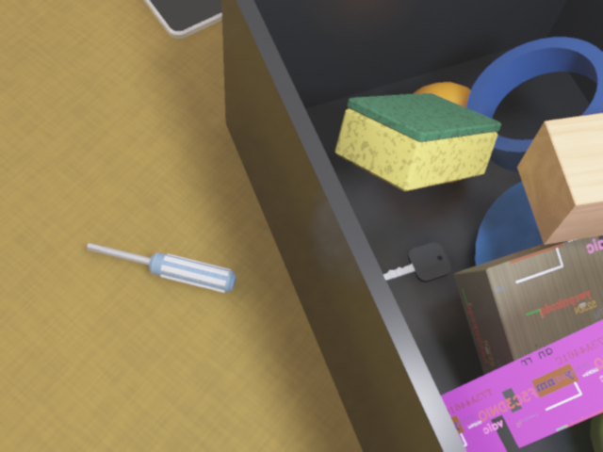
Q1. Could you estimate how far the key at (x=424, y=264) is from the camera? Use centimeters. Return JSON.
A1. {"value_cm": 56.7}

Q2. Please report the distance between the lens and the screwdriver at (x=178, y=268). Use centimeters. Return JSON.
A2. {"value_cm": 54.2}

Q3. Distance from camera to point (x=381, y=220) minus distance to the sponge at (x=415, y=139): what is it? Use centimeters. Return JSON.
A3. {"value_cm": 15.2}

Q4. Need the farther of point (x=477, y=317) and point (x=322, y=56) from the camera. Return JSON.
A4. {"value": "point (x=322, y=56)"}

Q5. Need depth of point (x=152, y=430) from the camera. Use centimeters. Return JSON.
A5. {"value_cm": 50.8}

